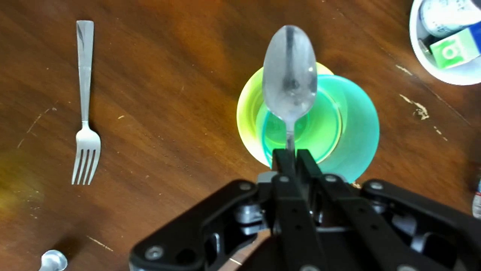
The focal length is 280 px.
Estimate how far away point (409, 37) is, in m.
0.336
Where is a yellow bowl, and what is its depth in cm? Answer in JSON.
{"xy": [246, 112], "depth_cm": 29.7}
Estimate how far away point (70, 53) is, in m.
0.316
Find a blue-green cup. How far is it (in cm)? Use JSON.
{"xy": [359, 128], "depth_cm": 21.9}
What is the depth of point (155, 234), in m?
0.092
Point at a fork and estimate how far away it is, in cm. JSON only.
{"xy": [86, 102], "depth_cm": 31.7}
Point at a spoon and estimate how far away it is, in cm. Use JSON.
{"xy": [290, 71], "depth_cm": 17.1}
